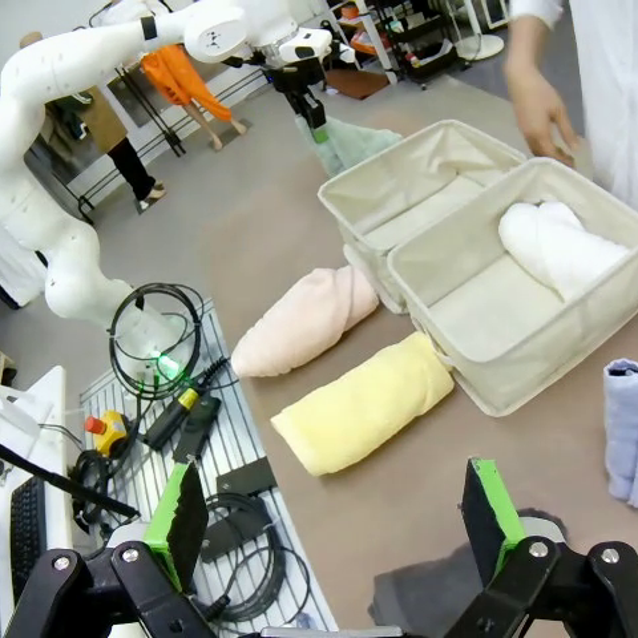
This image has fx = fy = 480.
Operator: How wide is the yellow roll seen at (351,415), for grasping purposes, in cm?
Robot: 9.6 centimeters.
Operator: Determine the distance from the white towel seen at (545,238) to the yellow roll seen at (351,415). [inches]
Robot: 13.5 inches.
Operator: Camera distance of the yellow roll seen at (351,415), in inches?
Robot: 22.6 inches.
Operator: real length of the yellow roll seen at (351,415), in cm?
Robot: 20.8 centimeters.
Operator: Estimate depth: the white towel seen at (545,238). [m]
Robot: 0.588 meters.
